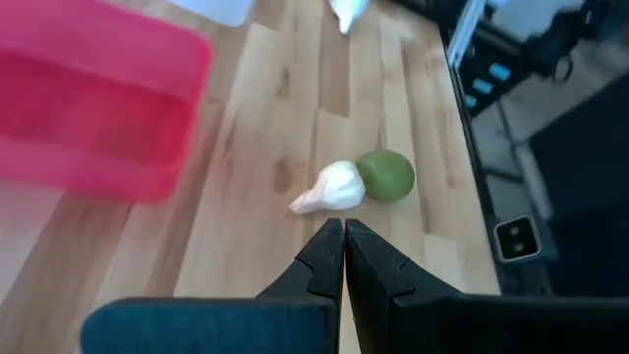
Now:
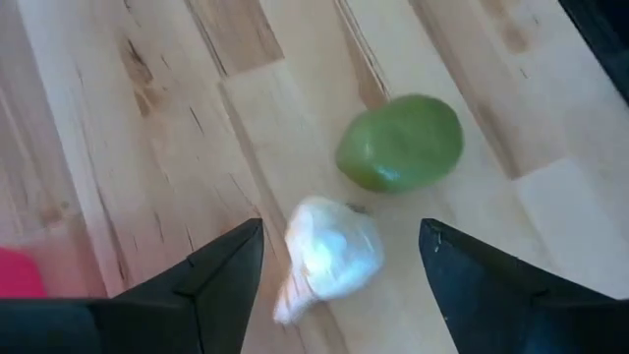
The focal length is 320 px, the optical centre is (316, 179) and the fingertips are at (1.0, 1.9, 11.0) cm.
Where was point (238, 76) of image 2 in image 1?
[326, 112]
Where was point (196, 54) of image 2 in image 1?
[312, 93]
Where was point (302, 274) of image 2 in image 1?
[323, 184]
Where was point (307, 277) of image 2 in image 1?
[325, 185]
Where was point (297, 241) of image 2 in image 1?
[329, 170]
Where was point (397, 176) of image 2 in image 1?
[381, 180]
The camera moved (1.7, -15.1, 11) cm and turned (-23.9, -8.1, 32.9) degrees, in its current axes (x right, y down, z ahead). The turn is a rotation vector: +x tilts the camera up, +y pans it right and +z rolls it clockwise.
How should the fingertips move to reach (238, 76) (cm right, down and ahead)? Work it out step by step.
In image 1: (326, 112)
Lens distortion: small
With the camera's turn undone = (326, 112) rotated by (23.9, 8.1, -32.9) degrees = (287, -51)
Parallax in y = -51 - 76 = -127 px
Pixels from centre = -51 - 179 = -230 px
Depth = (focal length * move down - pixels from centre * move ahead) / parallax = (320 * (-15.1) - (-230) * 11) / (-127) = (-4832 - (-2530)) / (-127) = -2302 / (-127) = 18.1 cm
Right of the camera = (x - centre x) * depth / focal length = (238 - 316) * 18.1 / 320 = -4.4 cm
Down from the camera = (y - centre y) * depth / focal length = (76 - 179) * 18.1 / 320 = -5.8 cm
Offset = (right, down, depth) - fingertips = (-4.4, -5.8, 18.1) - (1.0, 1.9, 11.0) = (-5.4, -7.7, 7.1) cm
Between the fingers? no
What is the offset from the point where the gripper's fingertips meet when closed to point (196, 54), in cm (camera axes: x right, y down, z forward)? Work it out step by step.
In image 1: (312, 93)
Lens distortion: small
With the camera's turn undone = (312, 93) rotated by (23.9, 8.1, -32.9) degrees = (259, -63)
Parallax in y = -63 - 54 = -117 px
Pixels from centre = -63 - 179 = -242 px
Depth = (focal length * move down - pixels from centre * move ahead) / parallax = (320 * (-15.1) - (-242) * 11) / (-117) = (-4832 - (-2662)) / (-117) = -2170 / (-117) = 18.5 cm
Right of the camera = (x - centre x) * depth / focal length = (196 - 316) * 18.5 / 320 = -6.9 cm
Down from the camera = (y - centre y) * depth / focal length = (54 - 179) * 18.5 / 320 = -7.2 cm
Offset = (right, down, depth) - fingertips = (-6.9, -7.2, 18.5) - (1.0, 1.9, 11.0) = (-7.9, -9.1, 7.5) cm
Between the fingers? no
